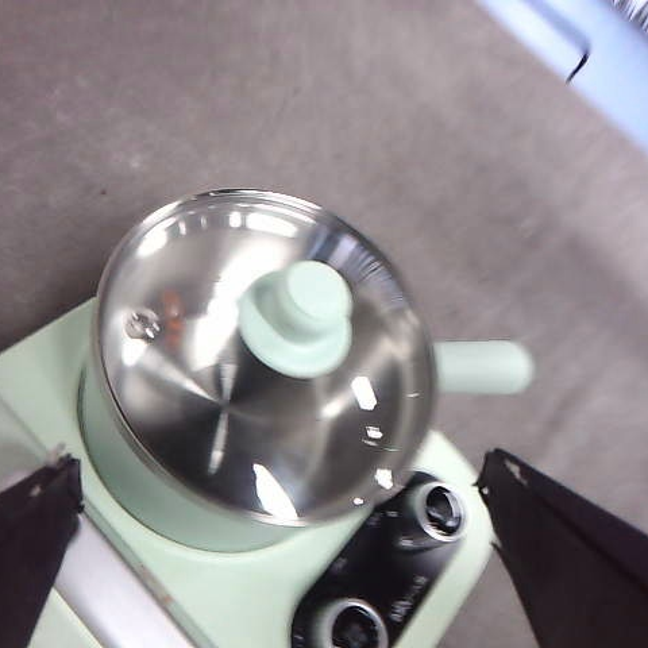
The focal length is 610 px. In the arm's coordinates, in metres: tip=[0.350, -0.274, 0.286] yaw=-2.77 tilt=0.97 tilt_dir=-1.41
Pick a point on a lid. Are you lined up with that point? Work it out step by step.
Lid: at (267, 378)
Where the gripper would land, going straight down: (150, 633)
Gap right in the picture: about 0.023 m
Gap up in the picture: about 0.077 m
Picture right, in the arm's axes = (cos(yaw), sin(yaw)) = (cos(-2.77), sin(-2.77)) = (-0.932, -0.363)
Picture up, in the arm's axes = (-sin(yaw), cos(yaw)) = (0.363, -0.932)
Move = gap right * picture right + gap up * picture up = 0.023 * (-0.932, -0.363) + 0.077 * (0.363, -0.932) = (0.007, -0.080) m
Target = tip + move = (0.350, -0.274) + (0.007, -0.080) = (0.357, -0.354) m
Length of the move = sqrt(0.007^2 + (-0.080)^2) = 0.080 m
Lined up (within 0.02 m)? 0.080 >= 0.02, so no
